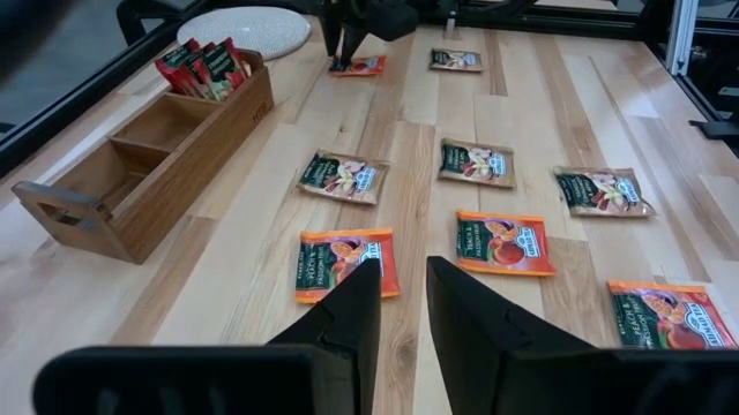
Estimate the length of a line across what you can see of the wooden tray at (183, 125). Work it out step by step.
Real span ~ 24.4 cm
Edges: (54, 238), (273, 105)
Span in the image = sqrt((273 - 54)**2 + (238 - 105)**2) = 256 px
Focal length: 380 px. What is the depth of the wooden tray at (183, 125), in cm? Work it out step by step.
Distance from the camera = focal length * real span / span in the image = 380 * 24.4 / 256 = 36.2 cm
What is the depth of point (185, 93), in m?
0.370
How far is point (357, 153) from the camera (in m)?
0.385
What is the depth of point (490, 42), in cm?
58.1
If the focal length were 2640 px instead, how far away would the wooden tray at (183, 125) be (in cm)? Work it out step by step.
Distance from the camera = focal length * real span / span in the image = 2640 * 24.4 / 256 = 251.6 cm
